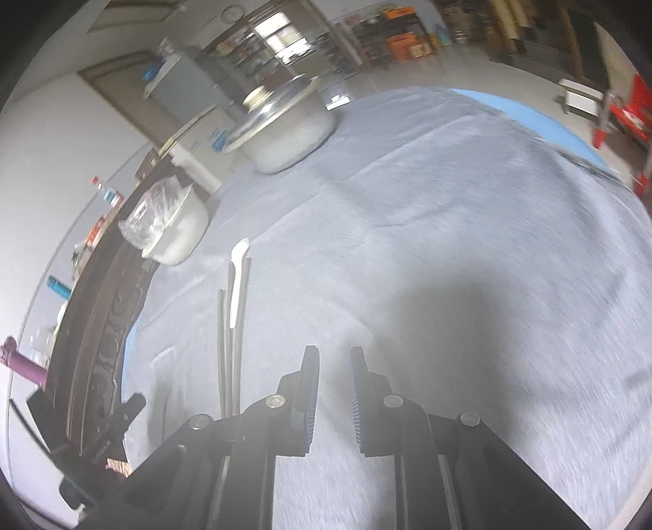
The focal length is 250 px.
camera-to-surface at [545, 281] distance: 113 mm
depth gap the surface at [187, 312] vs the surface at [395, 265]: 154 mm
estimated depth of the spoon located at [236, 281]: 288 mm
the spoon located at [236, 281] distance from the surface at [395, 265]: 193 mm
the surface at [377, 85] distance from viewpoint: 2170 mm
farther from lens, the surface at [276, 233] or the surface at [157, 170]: the surface at [157, 170]
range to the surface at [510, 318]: 119 mm
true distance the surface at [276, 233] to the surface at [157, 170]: 751 mm
